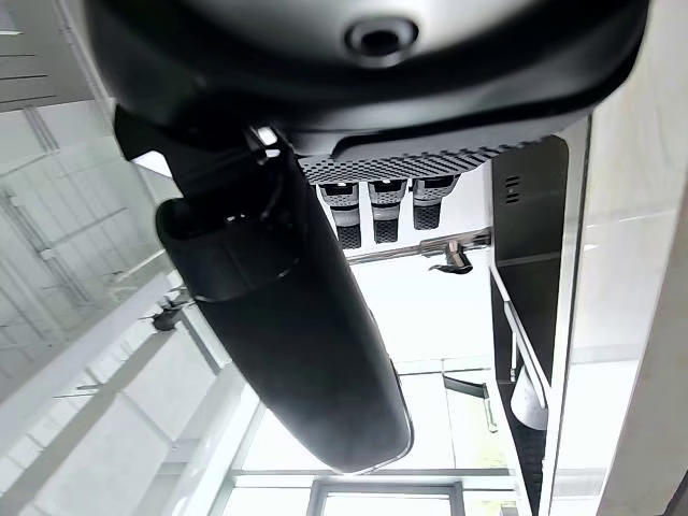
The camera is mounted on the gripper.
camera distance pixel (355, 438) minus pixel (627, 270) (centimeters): -7.6
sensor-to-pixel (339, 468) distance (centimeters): 8.4
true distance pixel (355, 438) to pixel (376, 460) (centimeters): 1.2
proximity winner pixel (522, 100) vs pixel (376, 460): pixel (522, 100)
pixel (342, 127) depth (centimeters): 5.2
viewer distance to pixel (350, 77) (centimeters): 4.6
